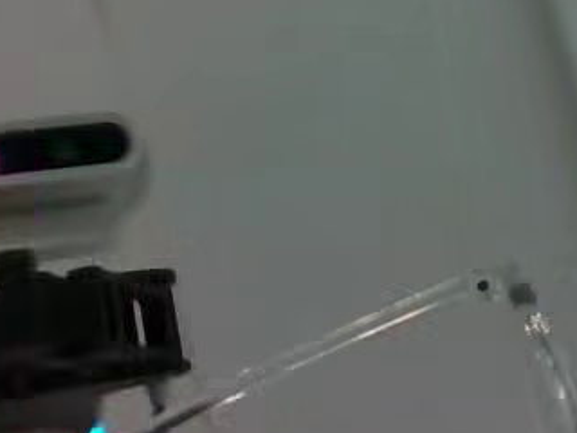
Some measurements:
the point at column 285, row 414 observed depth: 82.3 cm
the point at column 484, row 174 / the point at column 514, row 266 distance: 7.5 cm
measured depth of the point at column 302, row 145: 82.4 cm
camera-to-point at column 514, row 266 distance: 83.5 cm
